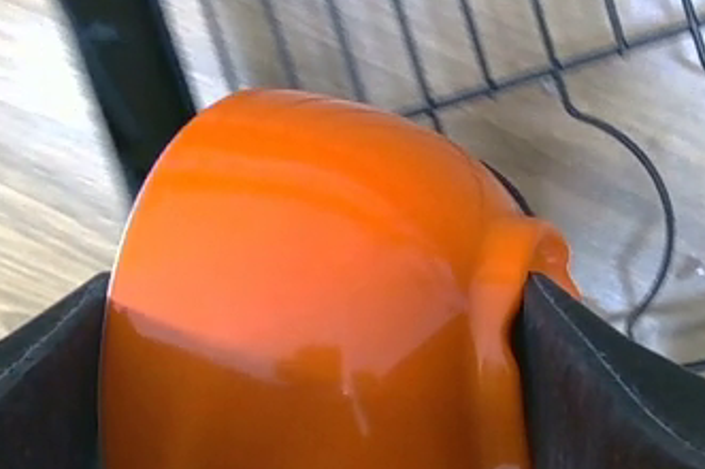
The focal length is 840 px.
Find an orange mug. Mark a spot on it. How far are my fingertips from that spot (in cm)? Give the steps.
Where the fingertips would meet: at (320, 292), depth ≈ 14.9 cm
Orange mug: at (314, 416), depth ≈ 12.1 cm
Ahead = object depth - fingertip depth = 12.1 - 14.9 = -2.8 cm
Right of the fingertips ≈ 0.0 cm
Down from the fingertips ≈ 1.4 cm
Total distance = √(ahead² + right² + down²) = √((-2.8)² + 0.0² + 1.4²) = 3.1 cm
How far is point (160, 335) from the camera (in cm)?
12.3
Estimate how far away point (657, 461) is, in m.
0.08
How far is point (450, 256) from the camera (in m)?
0.13
